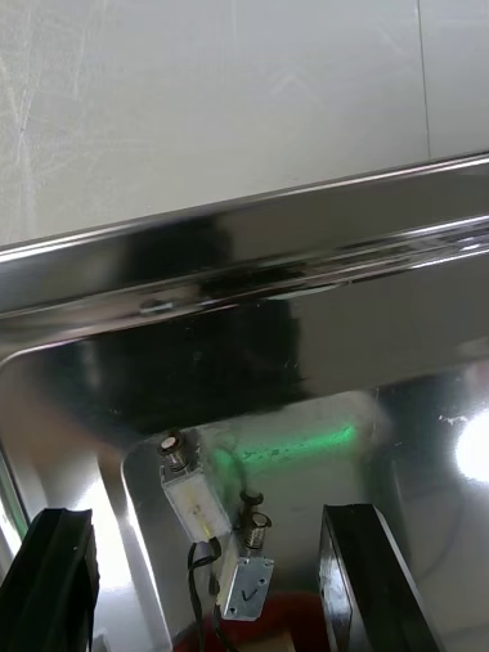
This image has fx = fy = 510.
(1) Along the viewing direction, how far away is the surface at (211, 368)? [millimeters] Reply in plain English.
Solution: The surface at (211, 368) sits 129mm from the camera.
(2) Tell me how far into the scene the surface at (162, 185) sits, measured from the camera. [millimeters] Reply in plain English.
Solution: The distance between the lens and the surface at (162, 185) is 114mm.
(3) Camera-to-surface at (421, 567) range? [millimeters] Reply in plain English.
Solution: The estimated depth of the surface at (421, 567) from the camera is 162mm.
